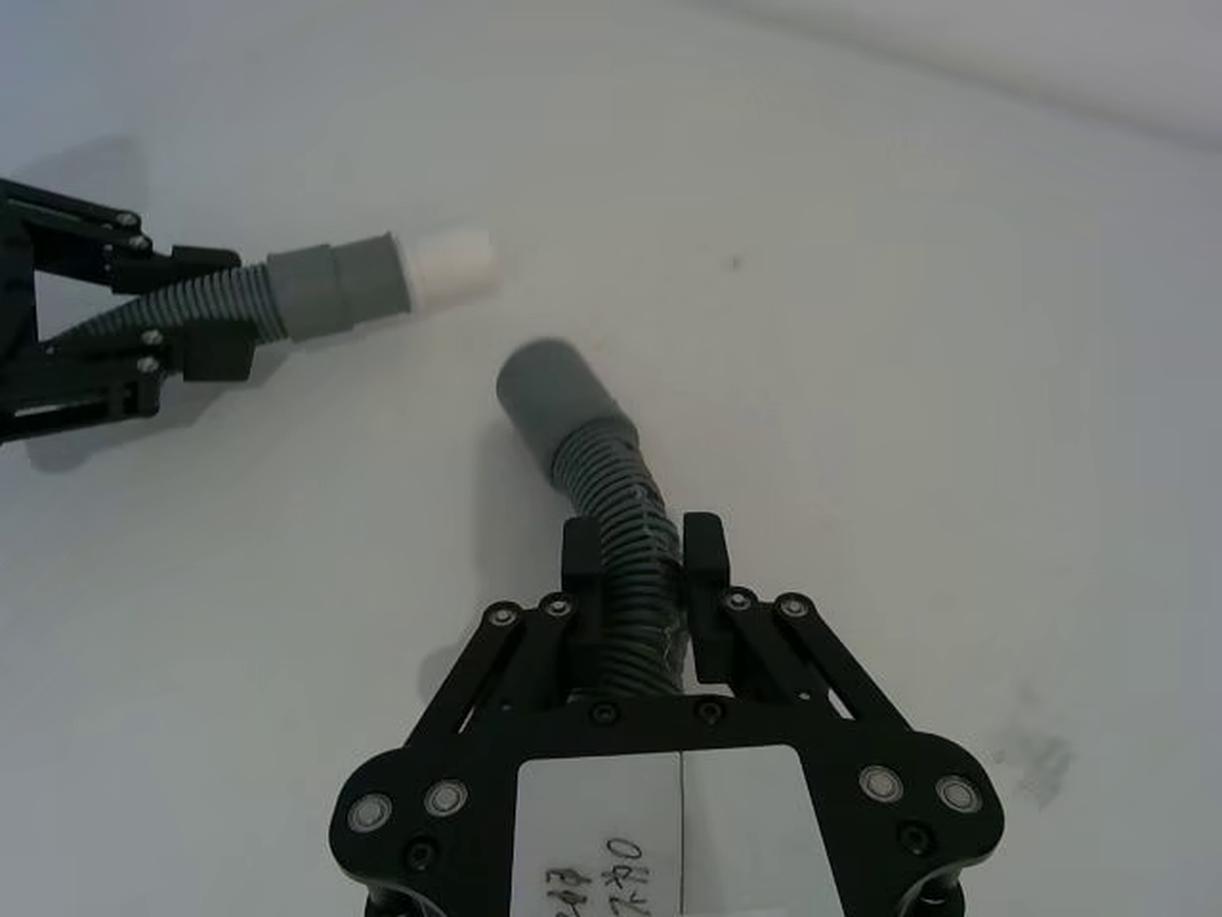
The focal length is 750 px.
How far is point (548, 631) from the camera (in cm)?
14.6
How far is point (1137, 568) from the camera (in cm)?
17.4
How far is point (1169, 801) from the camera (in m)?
0.15
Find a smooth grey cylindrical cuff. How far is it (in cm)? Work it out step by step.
Pixel: (548, 390)
Endpoints: (519, 431), (599, 382)
Apparent size = √((599 - 519)² + (431 - 382)²) = 94 px
Physical size ≈ 2.3 cm
Distance from the camera = focal length × physical size / apparent size = 750 × 2.3 / 94 = 18.4 cm
